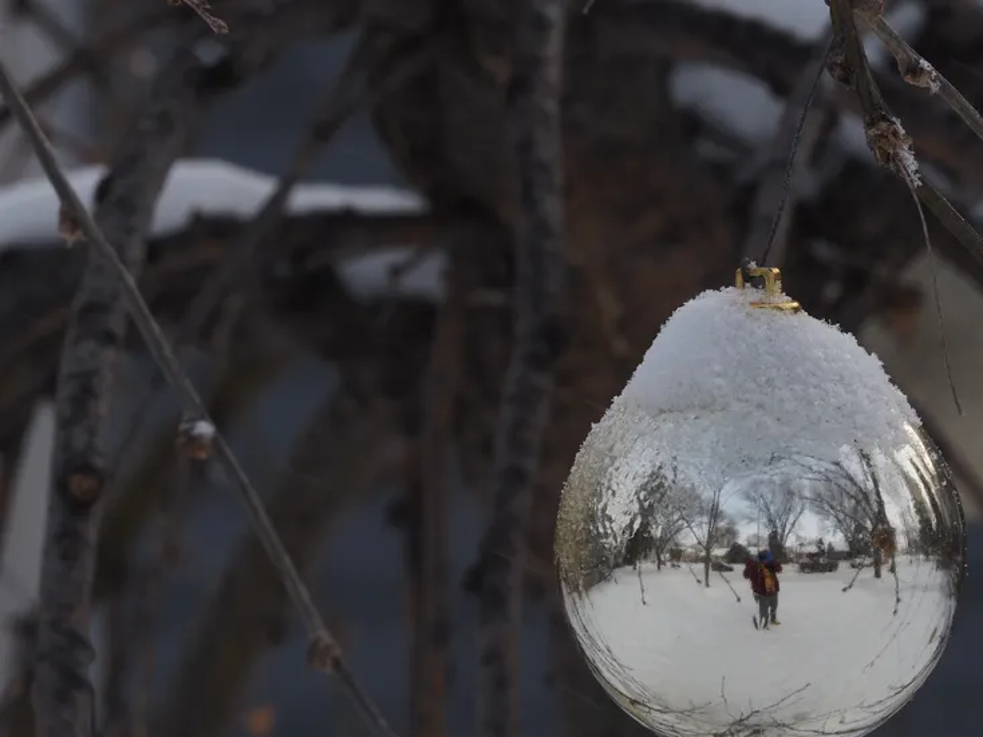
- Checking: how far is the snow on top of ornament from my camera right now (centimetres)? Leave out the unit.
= 45.0
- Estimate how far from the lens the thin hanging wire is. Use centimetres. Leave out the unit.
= 45.2
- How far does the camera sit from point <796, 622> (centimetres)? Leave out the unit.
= 44.1
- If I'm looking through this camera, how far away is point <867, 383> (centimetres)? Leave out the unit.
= 45.8
